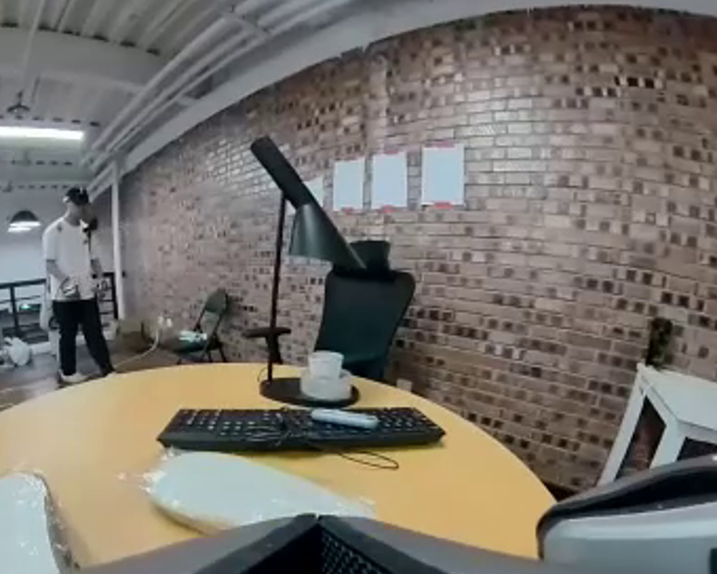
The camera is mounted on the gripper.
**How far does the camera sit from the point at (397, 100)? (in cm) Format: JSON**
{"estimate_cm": 175.8}

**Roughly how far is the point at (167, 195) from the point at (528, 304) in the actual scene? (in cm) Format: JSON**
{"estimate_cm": 349.8}

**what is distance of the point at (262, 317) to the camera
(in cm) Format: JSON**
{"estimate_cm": 238.1}

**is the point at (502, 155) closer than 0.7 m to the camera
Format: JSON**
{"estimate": false}

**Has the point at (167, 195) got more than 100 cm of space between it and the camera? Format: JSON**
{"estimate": true}

